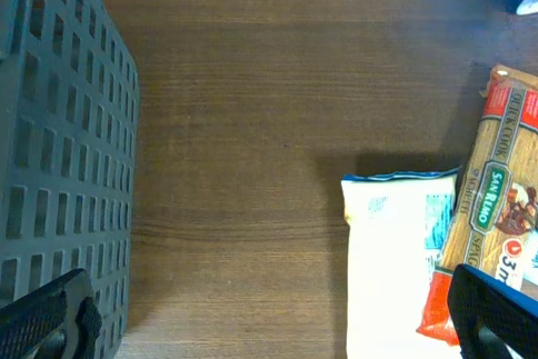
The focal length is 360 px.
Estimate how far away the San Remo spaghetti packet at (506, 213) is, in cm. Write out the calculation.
Actual size ~ 7.9 cm
Edge pixels: (457, 199), (534, 221)
Size in the image = sqrt((534 - 457)**2 + (221 - 199)**2) = 80 px
Depth = focal length * actual size / size in the image = 360 * 7.9 / 80 = 35.5 cm
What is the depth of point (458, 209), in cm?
38.3
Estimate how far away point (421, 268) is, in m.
0.376
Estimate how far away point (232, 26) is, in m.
0.458
